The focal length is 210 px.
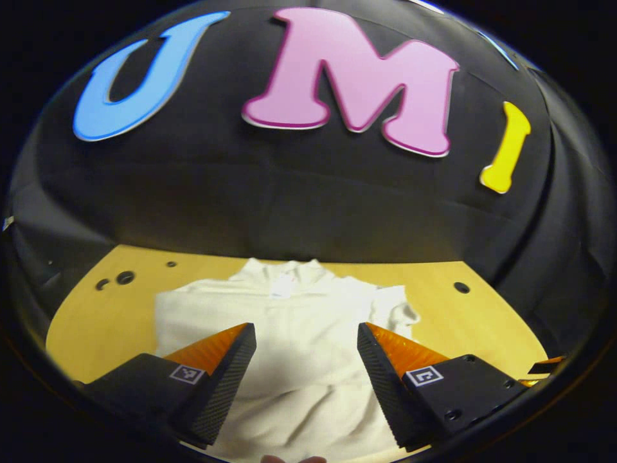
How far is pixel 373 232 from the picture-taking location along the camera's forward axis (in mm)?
392

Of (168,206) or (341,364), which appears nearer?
(341,364)

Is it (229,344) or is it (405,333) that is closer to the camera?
(229,344)

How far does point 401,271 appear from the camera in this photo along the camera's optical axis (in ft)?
1.517

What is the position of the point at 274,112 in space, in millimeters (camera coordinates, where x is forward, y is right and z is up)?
(224, -44, 176)

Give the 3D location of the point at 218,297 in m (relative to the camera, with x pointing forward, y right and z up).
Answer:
(0.319, -0.159, -0.130)

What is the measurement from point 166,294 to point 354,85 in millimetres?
468

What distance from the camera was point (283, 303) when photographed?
1.123 ft

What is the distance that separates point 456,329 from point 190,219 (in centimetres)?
56.7

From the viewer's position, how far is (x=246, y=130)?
24.1cm

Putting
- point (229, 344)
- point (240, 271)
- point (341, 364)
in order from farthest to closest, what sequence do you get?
point (240, 271), point (341, 364), point (229, 344)

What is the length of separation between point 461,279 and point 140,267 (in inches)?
32.60

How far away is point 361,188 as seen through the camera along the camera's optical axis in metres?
0.318

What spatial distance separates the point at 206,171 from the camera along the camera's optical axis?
275 millimetres

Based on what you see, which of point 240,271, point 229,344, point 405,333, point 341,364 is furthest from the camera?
point 240,271

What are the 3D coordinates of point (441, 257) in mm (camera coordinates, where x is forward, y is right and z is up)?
(480, 367, -79)

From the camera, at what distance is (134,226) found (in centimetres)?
32.7

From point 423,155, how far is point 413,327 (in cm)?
33.8

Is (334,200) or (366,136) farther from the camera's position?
(334,200)

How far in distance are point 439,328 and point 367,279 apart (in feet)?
0.676

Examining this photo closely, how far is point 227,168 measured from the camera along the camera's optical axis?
27.6cm

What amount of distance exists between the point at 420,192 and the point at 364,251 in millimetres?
188

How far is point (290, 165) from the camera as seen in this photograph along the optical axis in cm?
28.5
